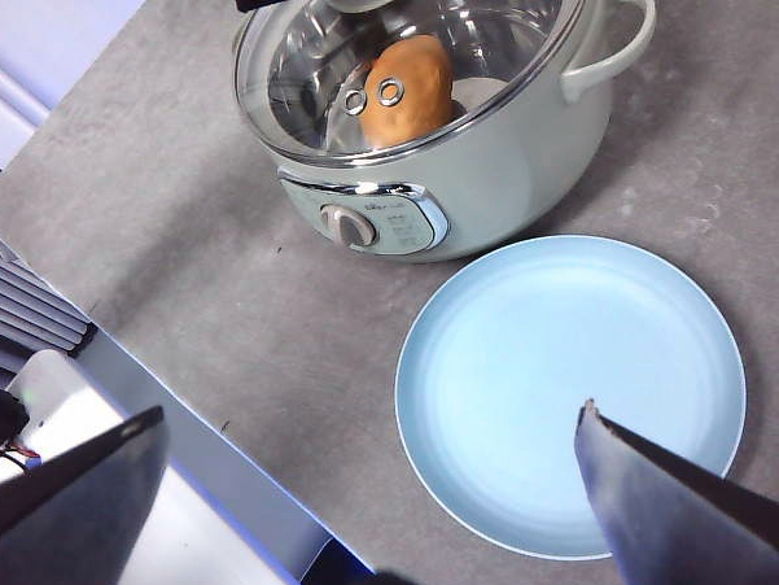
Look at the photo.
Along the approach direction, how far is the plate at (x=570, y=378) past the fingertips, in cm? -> About 21.3 centimetres
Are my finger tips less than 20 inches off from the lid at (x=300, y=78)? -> Yes
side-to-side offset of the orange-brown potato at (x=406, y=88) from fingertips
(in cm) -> 2.2 centimetres right
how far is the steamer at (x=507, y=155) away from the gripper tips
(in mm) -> About 253 millimetres
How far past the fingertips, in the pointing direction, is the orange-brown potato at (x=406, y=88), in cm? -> About 30.1 centimetres
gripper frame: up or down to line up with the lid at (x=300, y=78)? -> Up
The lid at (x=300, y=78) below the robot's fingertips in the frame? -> No
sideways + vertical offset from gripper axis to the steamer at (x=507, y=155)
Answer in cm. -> 7.9 centimetres right, 3.3 centimetres up
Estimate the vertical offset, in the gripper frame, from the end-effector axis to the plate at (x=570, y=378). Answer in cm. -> 10.2 centimetres down
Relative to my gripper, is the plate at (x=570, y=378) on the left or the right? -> Right
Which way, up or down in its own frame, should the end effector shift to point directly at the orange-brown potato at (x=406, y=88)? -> Up
